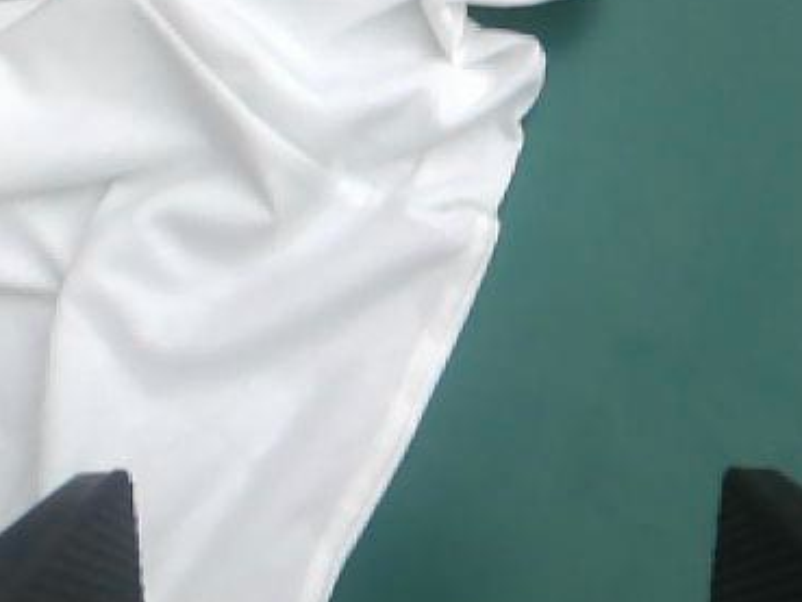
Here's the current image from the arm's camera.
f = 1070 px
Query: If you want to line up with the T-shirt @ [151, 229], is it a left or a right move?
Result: left
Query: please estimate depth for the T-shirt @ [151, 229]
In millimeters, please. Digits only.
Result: 338
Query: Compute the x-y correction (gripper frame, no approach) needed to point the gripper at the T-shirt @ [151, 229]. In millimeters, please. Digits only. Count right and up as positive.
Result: -83, -36
